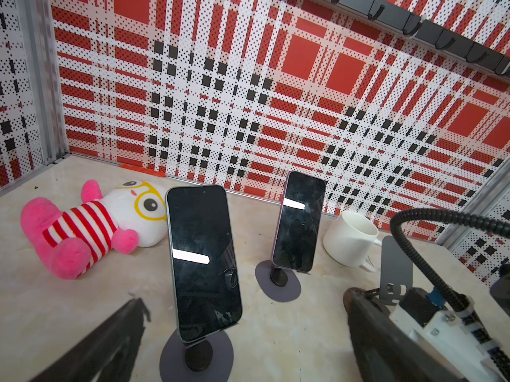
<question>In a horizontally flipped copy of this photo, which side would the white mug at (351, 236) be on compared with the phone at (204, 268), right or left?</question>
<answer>left</answer>
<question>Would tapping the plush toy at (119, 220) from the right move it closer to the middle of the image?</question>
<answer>no</answer>
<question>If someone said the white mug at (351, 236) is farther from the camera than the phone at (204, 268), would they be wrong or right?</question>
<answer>right</answer>
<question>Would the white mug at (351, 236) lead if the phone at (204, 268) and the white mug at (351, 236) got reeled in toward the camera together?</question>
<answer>no</answer>
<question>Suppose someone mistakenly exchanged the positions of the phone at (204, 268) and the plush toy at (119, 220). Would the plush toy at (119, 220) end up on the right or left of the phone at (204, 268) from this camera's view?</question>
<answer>right</answer>
